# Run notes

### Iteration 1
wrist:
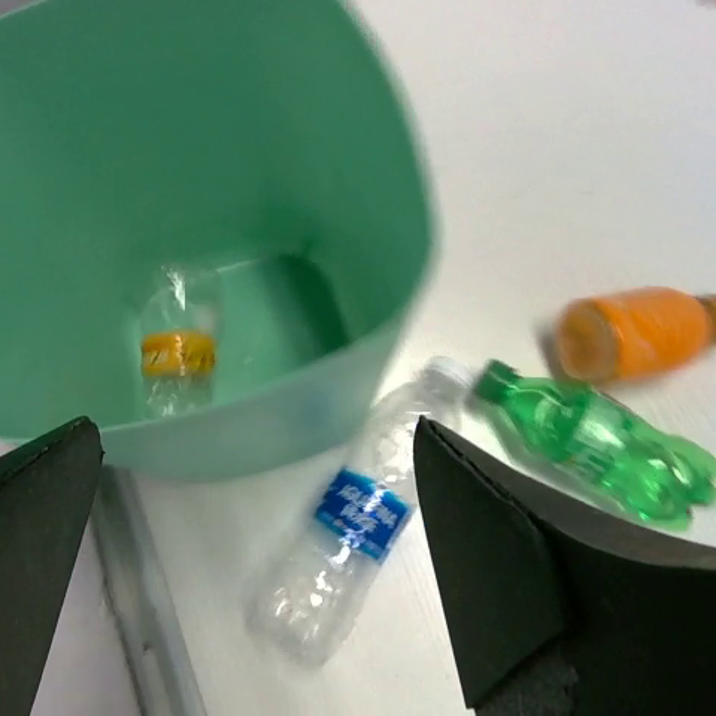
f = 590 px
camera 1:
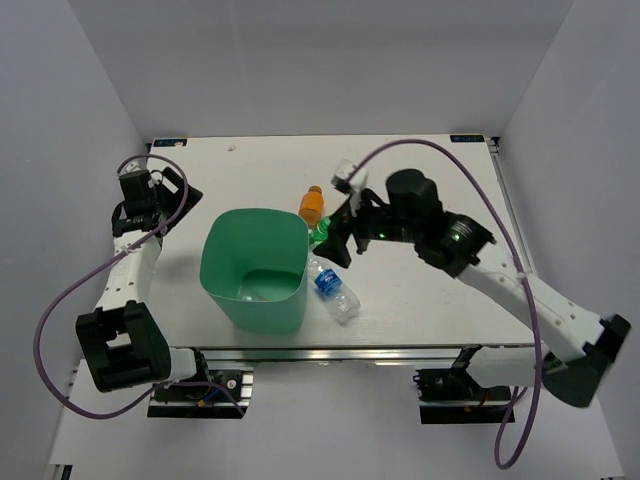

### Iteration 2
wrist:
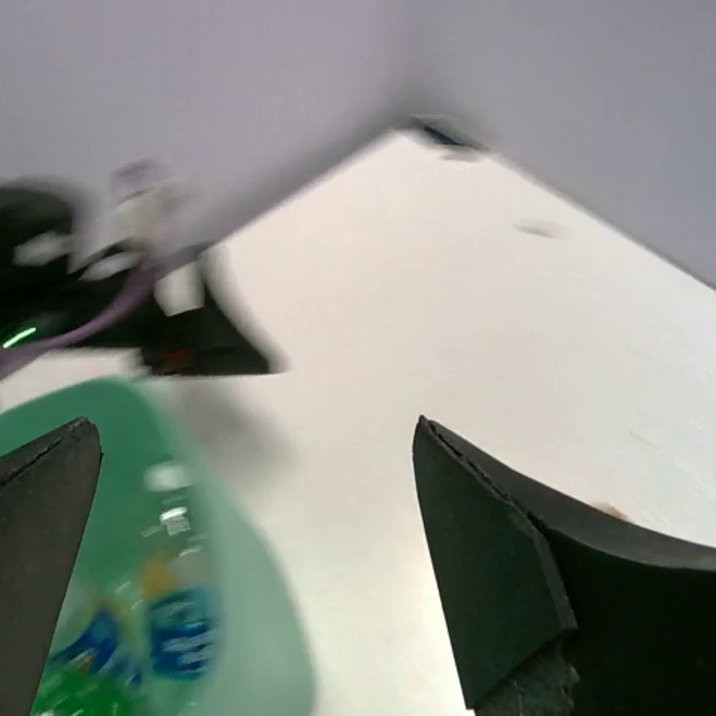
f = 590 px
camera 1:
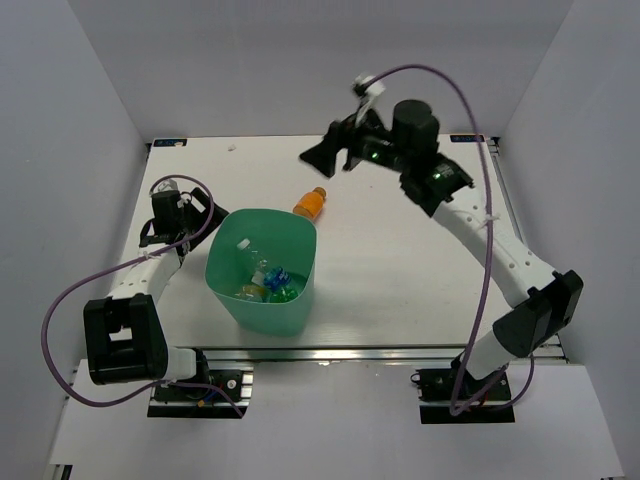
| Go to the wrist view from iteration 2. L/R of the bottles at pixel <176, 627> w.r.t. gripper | Left. |
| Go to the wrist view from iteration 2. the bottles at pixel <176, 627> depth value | 16.4 in. |
